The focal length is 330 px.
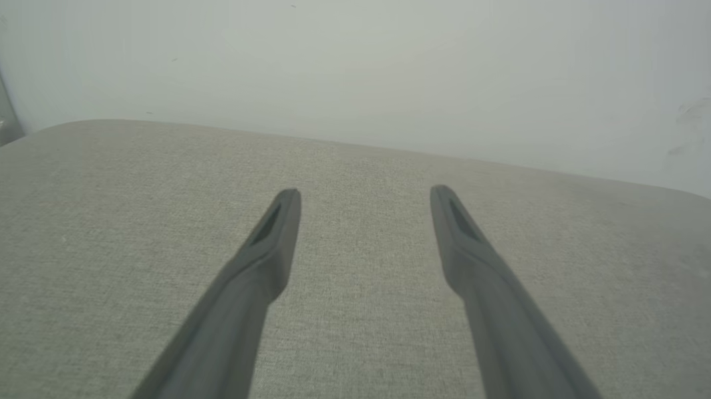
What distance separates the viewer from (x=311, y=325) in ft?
0.739

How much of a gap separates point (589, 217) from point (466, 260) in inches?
15.16

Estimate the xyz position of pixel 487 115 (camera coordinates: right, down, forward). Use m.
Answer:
(0.266, -0.169, 0.632)

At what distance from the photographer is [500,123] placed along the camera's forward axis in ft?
2.098

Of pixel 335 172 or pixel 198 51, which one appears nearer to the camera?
pixel 335 172

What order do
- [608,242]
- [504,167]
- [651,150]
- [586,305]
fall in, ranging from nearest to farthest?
1. [586,305]
2. [608,242]
3. [504,167]
4. [651,150]

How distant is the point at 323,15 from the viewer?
1.779 feet

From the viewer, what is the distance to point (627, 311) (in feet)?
0.840

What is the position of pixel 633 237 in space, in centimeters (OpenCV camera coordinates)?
(31.4, 4.4, 34.5)

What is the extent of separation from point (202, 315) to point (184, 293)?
0.190 m

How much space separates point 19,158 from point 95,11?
1.152 feet

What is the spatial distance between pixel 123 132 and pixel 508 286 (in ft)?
1.651

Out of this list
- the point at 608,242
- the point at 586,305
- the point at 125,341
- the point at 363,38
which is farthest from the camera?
the point at 363,38

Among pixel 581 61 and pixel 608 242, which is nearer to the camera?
pixel 608 242

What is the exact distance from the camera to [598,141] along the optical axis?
65.7 centimetres

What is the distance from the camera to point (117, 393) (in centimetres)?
18.4

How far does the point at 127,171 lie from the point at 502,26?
0.598 metres

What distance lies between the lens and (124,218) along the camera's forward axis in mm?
287

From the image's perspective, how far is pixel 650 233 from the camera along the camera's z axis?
0.355m

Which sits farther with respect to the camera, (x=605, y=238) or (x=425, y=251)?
(x=605, y=238)

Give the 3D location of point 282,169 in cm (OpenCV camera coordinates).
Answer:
(-8.1, -3.5, 37.8)

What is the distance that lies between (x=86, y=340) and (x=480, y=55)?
2.086ft

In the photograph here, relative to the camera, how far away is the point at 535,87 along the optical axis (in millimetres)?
598
